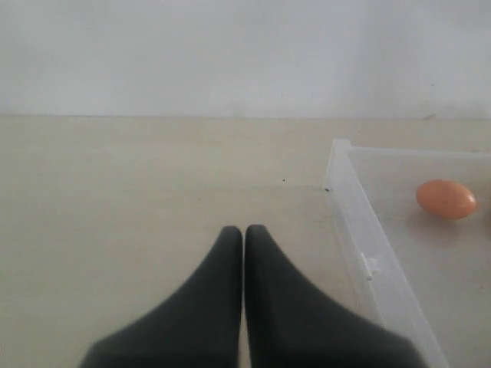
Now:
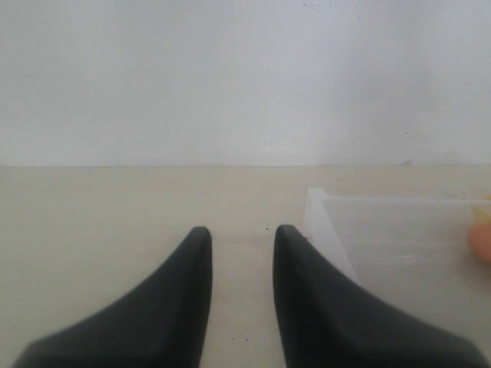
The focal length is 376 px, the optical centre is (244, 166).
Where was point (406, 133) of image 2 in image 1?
[434, 84]
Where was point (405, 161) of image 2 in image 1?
[429, 114]
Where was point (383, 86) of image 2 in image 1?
[413, 32]
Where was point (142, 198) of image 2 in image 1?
[159, 149]
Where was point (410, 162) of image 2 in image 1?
[434, 115]
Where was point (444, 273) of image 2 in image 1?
[469, 226]
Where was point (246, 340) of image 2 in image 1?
hidden
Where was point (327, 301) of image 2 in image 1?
on the gripper
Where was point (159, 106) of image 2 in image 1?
[175, 53]
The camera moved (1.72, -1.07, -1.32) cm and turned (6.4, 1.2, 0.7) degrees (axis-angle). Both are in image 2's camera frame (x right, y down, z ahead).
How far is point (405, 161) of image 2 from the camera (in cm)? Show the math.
Match in image 1: (429, 114)
Lens distortion: small
With the camera's turn undone = (429, 114) rotated by (-6.4, -1.2, -0.7) degrees = (417, 154)
Disparity in x = 417 − 405 = 12 px
Pixels from centre = 417 − 244 = 173 px
Depth = (focal length × move right − pixels from centre × move ahead) ÷ disparity = (376 × 1.72 − 173 × (-1.32)) ÷ 12 = (646.72 − (-228.36)) ÷ 12 = 875.08 ÷ 12 = 72.9 cm
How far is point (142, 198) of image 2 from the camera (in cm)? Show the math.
Match in image 1: (159, 149)
Lens distortion: small
With the camera's turn undone = (159, 149) rotated by (-6.4, -1.2, -0.7) degrees = (151, 192)
Disparity in x = 151 − 142 = 9 px, too small to triangulate
Estimated depth ≈ 58.5 cm
